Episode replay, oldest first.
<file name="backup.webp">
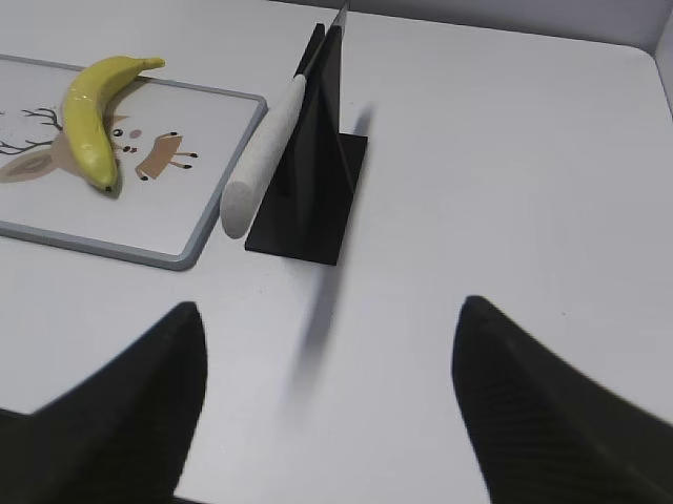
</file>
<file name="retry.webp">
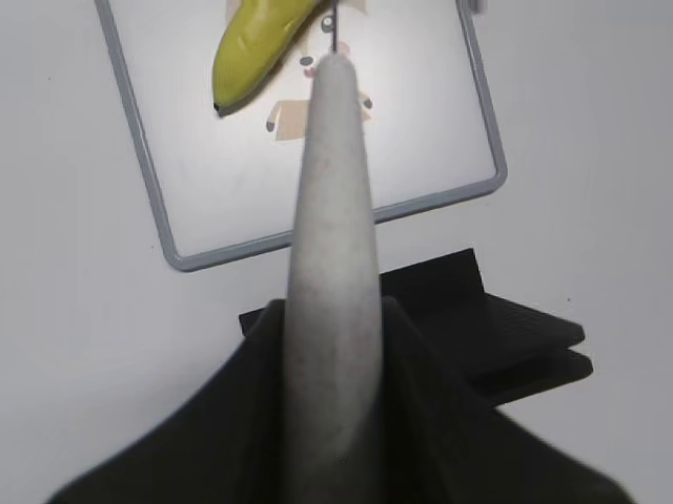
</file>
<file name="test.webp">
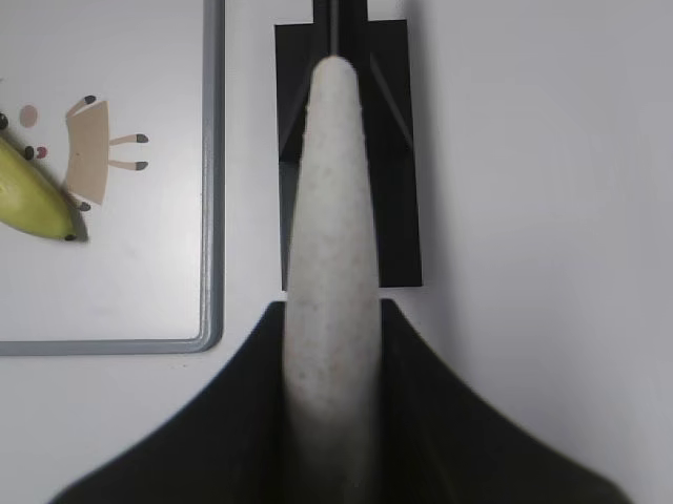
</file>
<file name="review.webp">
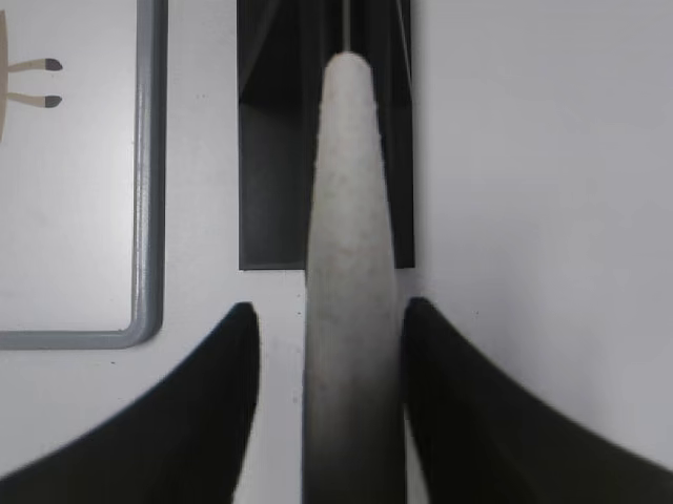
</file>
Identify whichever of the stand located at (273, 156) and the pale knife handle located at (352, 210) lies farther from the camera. The stand
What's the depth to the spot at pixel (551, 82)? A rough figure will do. 240mm
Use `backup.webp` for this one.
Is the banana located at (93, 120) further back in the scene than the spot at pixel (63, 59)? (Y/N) N
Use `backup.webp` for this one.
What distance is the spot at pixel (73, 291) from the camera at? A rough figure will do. 397mm
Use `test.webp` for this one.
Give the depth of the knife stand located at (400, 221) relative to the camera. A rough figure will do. 287mm
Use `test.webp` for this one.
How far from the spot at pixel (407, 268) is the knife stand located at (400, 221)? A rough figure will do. 27mm
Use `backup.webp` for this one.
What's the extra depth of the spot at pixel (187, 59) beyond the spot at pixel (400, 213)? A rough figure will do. 132mm
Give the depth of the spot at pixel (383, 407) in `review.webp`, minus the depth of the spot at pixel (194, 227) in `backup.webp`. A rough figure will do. -342mm
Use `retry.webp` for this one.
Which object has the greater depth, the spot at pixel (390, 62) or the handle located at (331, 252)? The spot at pixel (390, 62)
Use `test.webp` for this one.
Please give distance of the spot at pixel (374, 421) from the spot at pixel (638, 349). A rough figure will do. 246mm
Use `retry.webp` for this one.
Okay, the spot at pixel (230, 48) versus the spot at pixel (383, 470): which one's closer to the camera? The spot at pixel (383, 470)
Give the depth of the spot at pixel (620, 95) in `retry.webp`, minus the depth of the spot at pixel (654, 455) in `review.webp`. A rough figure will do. 101mm
